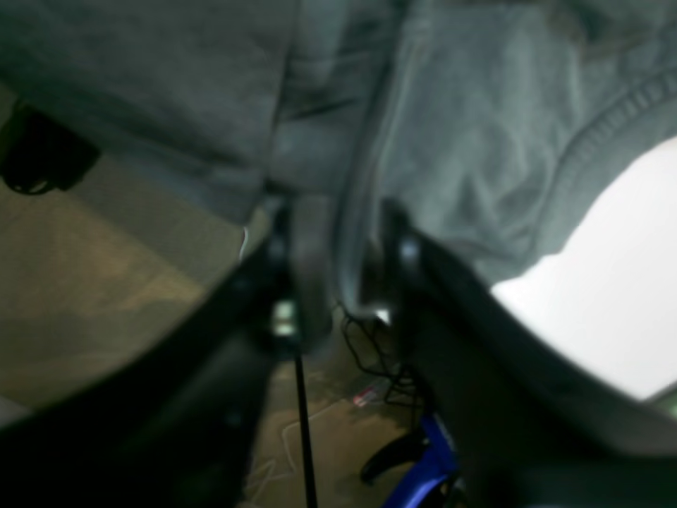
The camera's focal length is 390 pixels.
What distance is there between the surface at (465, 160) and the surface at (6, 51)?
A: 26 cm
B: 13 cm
B

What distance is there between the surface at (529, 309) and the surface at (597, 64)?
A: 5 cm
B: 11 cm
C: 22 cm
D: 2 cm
B

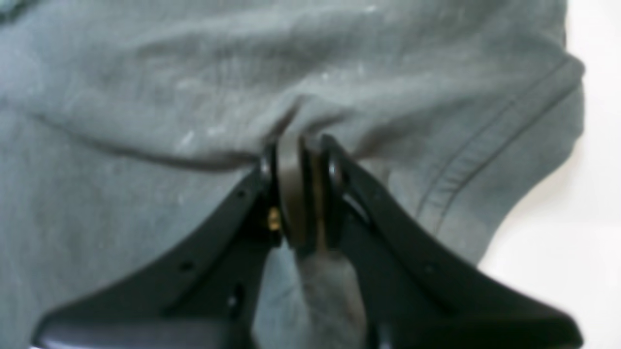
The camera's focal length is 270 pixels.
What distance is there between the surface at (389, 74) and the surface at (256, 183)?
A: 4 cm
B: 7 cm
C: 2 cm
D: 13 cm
B

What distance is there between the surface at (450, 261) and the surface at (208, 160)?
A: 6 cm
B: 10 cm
B

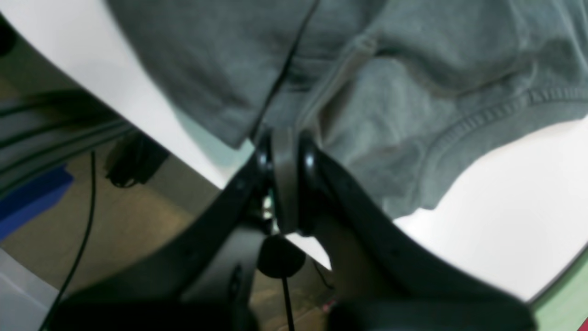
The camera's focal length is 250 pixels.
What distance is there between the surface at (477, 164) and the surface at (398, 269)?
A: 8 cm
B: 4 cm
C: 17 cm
C

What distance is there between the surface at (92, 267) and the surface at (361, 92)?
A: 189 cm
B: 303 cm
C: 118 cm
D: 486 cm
C

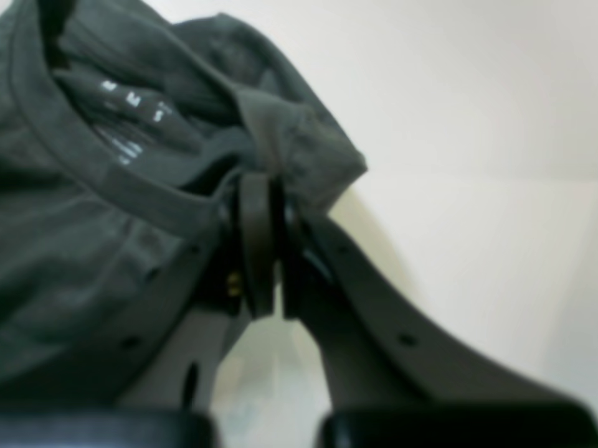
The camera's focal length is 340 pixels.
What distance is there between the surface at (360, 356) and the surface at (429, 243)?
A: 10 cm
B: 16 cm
B

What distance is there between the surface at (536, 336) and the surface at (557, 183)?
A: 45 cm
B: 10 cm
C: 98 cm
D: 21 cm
B

